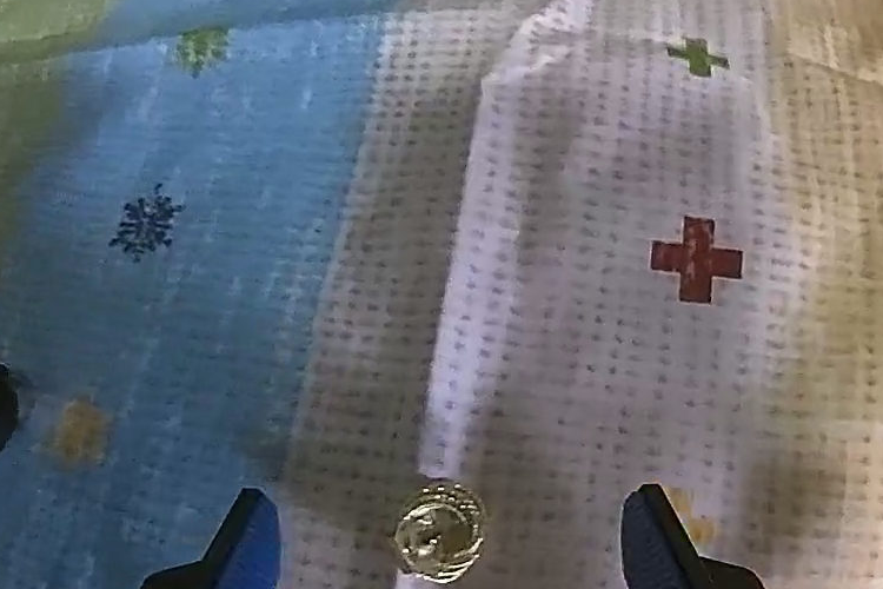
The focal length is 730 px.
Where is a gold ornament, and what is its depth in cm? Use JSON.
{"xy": [438, 531], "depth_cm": 13.8}
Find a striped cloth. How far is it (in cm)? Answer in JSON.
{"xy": [877, 176], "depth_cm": 15.2}
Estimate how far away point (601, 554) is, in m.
0.132
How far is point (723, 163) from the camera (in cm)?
15.8
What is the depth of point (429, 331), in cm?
15.4
